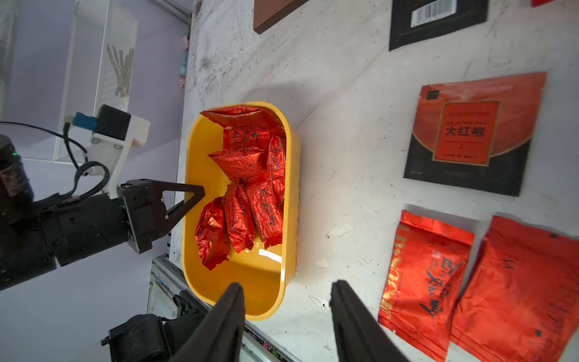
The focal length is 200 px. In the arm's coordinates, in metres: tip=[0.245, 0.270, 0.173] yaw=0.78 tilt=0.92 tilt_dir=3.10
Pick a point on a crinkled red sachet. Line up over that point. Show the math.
Crinkled red sachet: at (212, 240)
Where the gripper would land: (387, 249)
Gap right in the image ≈ -0.204 m
Gap up in the image ≈ -0.003 m
Image right, in the arm's axes = (cos(yaw), sin(yaw)) = (cos(0.78), sin(0.78)) = (0.711, 0.703)
Image up, in the arm's axes = (-sin(yaw), cos(yaw)) = (-0.703, 0.711)
Move = gap right · image right + gap up · image up = -0.204 · (0.711, 0.703) + (-0.003) · (-0.703, 0.711) = (-0.143, -0.146) m
Goal = tip + move = (0.245, 0.270) + (-0.143, -0.146) = (0.102, 0.124) m
Distance to move = √((-0.143)² + (-0.146)²) = 0.204 m
Lined up to begin with (within 0.02 m)? 0.204 ≥ 0.02, so no
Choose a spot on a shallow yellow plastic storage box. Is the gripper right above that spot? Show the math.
Shallow yellow plastic storage box: at (262, 269)
Where the gripper would land: (387, 249)
Gap right in the image ≈ -0.174 m
Gap up in the image ≈ -0.045 m
Image right, in the arm's axes = (cos(yaw), sin(yaw)) = (cos(0.78), sin(0.78)) = (0.711, 0.703)
Image up, in the arm's axes = (-sin(yaw), cos(yaw)) = (-0.703, 0.711)
Move = gap right · image right + gap up · image up = -0.174 · (0.711, 0.703) + (-0.045) · (-0.703, 0.711) = (-0.092, -0.154) m
Goal = tip + move = (0.245, 0.270) + (-0.092, -0.154) = (0.153, 0.116) m
Distance to move = √((-0.092)² + (-0.154)²) = 0.179 m
Lined up (within 0.02 m)? 0.179 ≥ 0.02, so no
